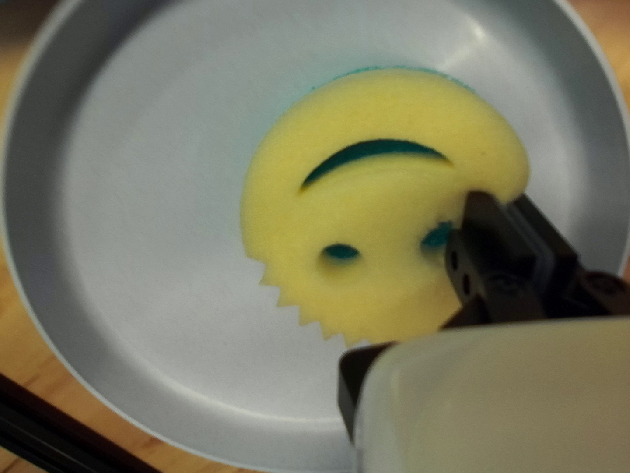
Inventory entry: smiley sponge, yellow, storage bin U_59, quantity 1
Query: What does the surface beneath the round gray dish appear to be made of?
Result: It appears to be made of wood.
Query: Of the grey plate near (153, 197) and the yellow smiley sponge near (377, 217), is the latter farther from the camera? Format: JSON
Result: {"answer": false}
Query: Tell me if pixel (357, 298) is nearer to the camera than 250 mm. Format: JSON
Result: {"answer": true}
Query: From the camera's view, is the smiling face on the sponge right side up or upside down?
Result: Upside down
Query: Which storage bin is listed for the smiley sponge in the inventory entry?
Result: The smiley sponge is listed in storage bin U_59.
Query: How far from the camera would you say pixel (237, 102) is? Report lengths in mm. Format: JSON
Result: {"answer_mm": 177}
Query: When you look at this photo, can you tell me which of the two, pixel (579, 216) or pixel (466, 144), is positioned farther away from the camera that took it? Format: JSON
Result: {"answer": "pixel (579, 216)"}
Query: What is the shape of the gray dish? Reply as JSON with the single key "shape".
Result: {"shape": "round"}
